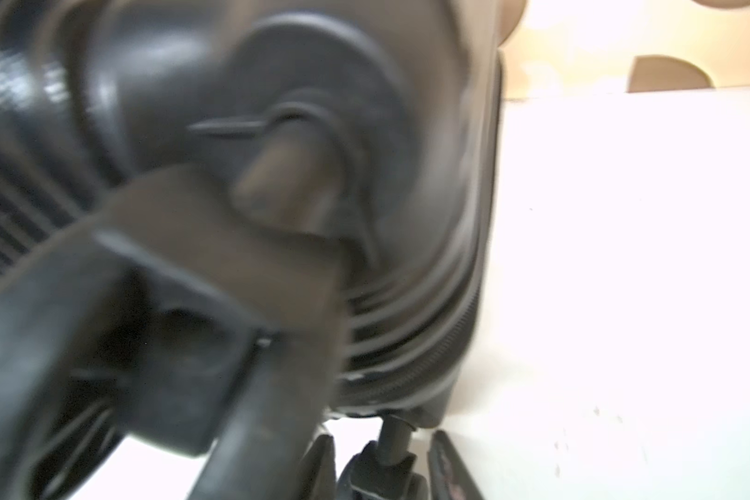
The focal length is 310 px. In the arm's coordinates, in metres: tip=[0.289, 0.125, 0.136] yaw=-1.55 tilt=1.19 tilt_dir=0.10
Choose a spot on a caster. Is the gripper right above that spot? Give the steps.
Caster: at (378, 486)
Where the gripper would land: (401, 494)
Gap right in the image ~ -0.012 m
Gap up in the image ~ 0.003 m
Image right, in the arm's axes = (cos(yaw), sin(yaw)) = (cos(-1.55), sin(-1.55)) = (0.021, -1.000)
Image up, in the arm's axes = (-sin(yaw), cos(yaw)) = (1.000, 0.021)
Move = gap right * image right + gap up * image up = -0.012 * (0.021, -1.000) + 0.003 * (1.000, 0.021) = (0.003, 0.012) m
New position = tip + move = (0.289, 0.125) + (0.003, 0.012) = (0.292, 0.137) m
Length of the move = sqrt(0.003**2 + 0.012**2) = 0.012 m
Lined up (within 0.02 m)? 0.012 < 0.02, so yes
